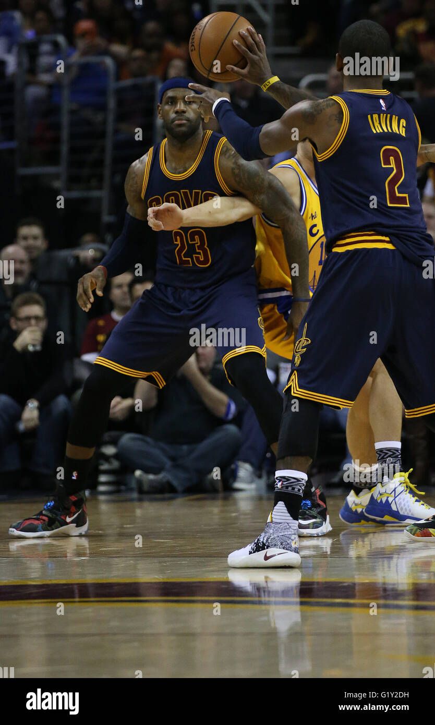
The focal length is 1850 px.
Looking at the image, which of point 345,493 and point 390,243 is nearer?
point 390,243

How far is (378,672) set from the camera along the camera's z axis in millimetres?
4195

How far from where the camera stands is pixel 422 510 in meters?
8.99

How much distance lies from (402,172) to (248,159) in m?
0.67

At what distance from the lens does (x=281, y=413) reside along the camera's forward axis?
8.70 m

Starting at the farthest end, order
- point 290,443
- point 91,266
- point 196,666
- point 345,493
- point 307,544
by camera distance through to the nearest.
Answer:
point 91,266
point 345,493
point 307,544
point 290,443
point 196,666

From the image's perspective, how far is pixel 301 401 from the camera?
7.14m

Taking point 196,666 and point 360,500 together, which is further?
point 360,500

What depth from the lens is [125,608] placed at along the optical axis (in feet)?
18.7

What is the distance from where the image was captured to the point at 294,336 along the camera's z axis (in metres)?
9.66

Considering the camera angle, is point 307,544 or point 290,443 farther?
point 307,544

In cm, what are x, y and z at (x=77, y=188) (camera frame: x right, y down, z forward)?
(-162, -202, 2144)

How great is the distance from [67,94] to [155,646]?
16.3 meters

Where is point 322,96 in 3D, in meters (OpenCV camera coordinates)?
(1.18, -2.99, 20.84)

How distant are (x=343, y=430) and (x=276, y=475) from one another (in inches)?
299

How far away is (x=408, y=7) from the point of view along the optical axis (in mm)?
22844

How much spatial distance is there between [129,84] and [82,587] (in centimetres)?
1474

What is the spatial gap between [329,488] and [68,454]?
4.97 m

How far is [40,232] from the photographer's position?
17.3m

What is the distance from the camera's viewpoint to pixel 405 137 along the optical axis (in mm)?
7371

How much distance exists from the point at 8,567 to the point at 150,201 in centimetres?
271

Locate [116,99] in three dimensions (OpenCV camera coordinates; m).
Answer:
(-1.17, -3.05, 21.45)

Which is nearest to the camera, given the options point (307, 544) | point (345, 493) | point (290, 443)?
point (290, 443)
